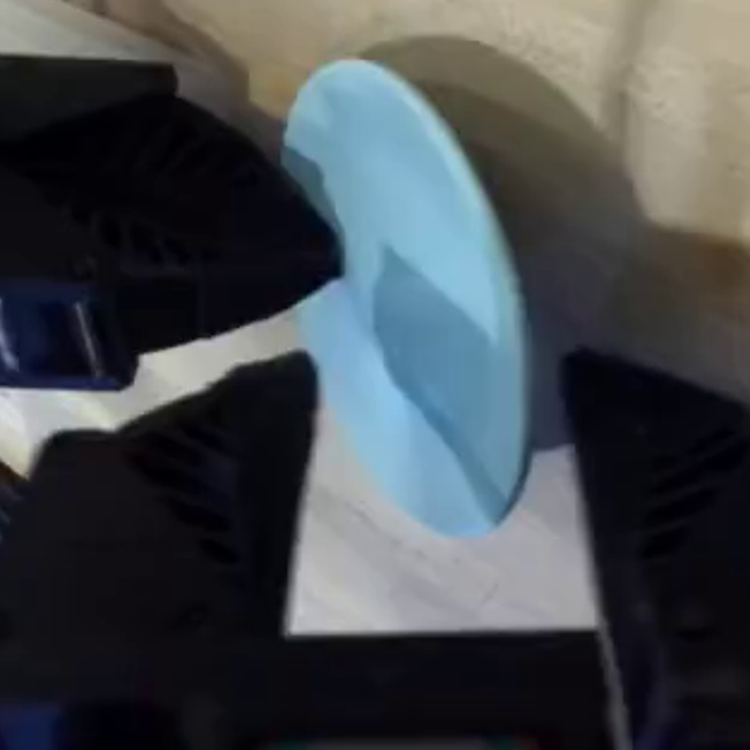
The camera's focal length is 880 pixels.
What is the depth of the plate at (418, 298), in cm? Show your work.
True size ≈ 11.3 cm
Edges: (327, 66), (487, 528)
Size in the image = √((487 - 327)² + (528 - 66)²) = 489 px
Distance = focal length × true size / size in the image = 880 × 11.3 / 489 = 20.3 cm
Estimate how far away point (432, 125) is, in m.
0.174
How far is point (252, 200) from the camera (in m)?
0.228
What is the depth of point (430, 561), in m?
0.289
